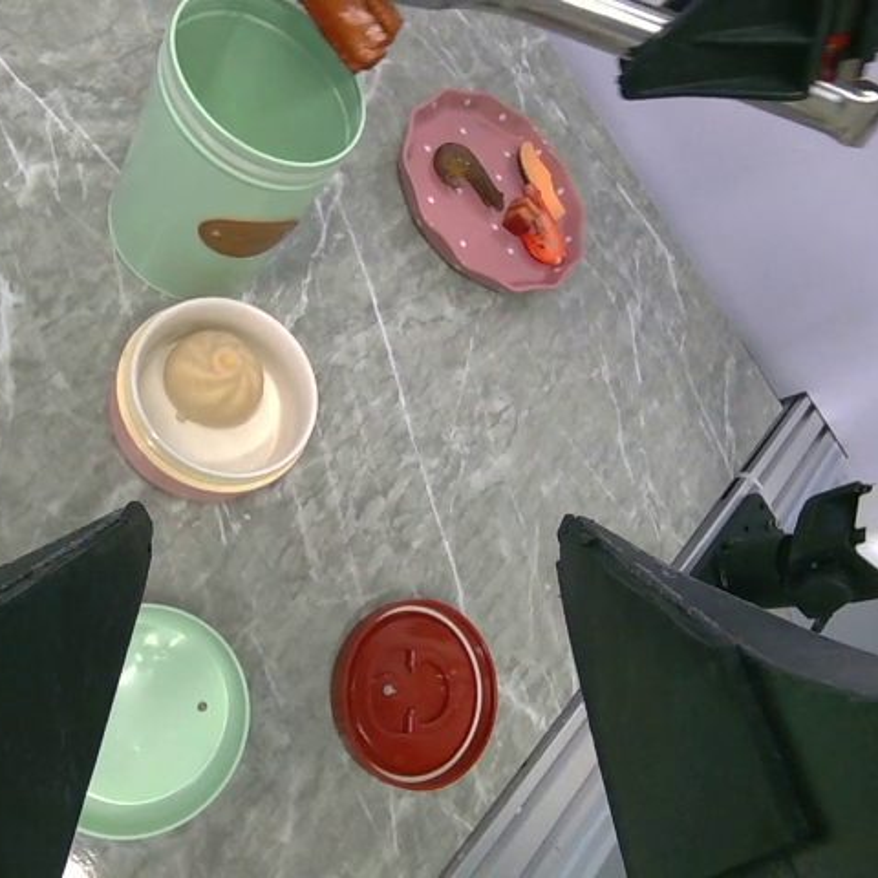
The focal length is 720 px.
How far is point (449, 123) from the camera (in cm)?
62.6
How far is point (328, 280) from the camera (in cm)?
52.9
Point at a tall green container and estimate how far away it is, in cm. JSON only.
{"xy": [255, 114], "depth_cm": 43.0}
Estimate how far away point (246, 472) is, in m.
0.423
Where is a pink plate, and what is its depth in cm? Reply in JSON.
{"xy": [458, 224], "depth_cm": 60.0}
